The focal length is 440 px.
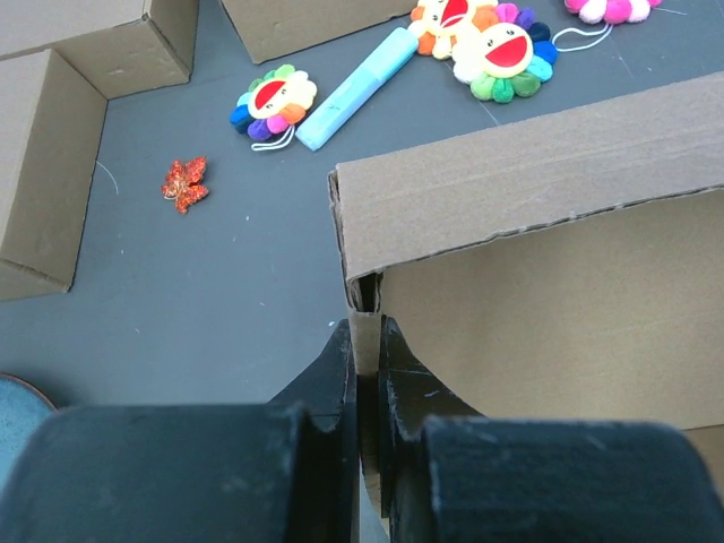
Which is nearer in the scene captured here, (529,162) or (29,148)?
(529,162)

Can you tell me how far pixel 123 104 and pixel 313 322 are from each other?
0.284 m

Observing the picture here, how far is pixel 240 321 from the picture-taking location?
11.79 inches

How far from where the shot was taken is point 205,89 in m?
0.382

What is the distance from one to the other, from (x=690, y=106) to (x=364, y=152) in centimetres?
24.0

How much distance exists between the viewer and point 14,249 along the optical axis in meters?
0.292

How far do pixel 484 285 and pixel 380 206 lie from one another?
0.083 meters

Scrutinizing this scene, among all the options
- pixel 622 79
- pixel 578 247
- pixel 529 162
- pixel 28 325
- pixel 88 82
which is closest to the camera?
pixel 529 162

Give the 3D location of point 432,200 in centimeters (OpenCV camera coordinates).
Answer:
(1.5, -1.6, 9.9)

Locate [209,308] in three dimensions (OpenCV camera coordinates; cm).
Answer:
(-11.0, 2.5, 30.8)

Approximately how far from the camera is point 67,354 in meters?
0.319

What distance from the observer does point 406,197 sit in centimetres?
10.2

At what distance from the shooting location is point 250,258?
0.315 metres

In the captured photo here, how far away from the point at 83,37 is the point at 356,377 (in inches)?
15.52

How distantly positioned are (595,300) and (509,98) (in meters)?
0.188

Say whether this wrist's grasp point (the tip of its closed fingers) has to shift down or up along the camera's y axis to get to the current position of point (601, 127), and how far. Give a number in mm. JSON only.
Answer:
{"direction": "up", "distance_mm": 54}

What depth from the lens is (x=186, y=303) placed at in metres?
0.313

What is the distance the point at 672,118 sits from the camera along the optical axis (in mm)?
103

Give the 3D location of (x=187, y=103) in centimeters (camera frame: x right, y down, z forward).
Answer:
(-15.7, -14.7, 38.1)

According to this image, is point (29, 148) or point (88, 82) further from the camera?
point (88, 82)

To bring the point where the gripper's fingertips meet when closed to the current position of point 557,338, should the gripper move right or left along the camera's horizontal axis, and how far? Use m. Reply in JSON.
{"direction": "right", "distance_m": 0.079}

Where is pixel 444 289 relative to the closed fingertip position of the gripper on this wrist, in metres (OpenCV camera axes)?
(0.028, -0.013, 0.018)

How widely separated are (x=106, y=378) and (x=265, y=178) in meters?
0.182

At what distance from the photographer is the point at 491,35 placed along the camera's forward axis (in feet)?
1.012

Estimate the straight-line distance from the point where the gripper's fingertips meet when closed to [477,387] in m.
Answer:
0.076

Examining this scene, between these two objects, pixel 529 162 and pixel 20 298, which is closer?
pixel 529 162

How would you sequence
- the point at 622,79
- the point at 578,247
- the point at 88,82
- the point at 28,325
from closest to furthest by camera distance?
the point at 578,247 < the point at 622,79 < the point at 28,325 < the point at 88,82
